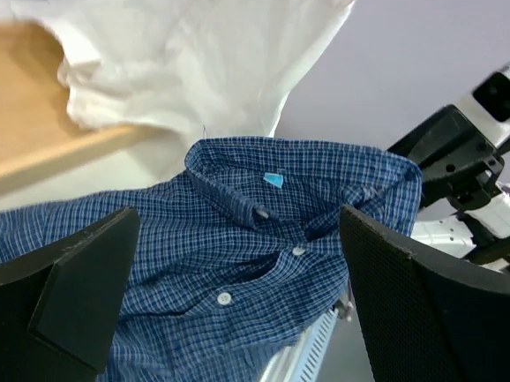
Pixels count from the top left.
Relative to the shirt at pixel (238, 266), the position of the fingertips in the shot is higher.
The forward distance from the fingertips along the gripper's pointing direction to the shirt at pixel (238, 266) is 58 mm.
